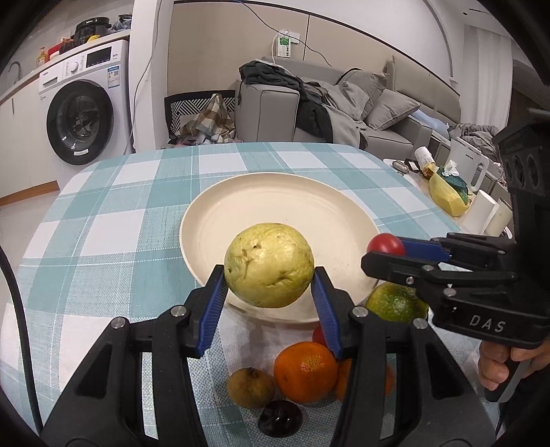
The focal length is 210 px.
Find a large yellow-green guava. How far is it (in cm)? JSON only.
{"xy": [268, 264], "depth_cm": 9.4}
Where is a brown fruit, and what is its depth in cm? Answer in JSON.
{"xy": [251, 388], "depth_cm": 8.6}
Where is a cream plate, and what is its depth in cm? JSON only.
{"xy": [339, 231], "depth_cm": 23.1}
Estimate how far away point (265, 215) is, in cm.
23.9
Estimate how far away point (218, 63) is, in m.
1.22
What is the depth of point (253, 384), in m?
0.09
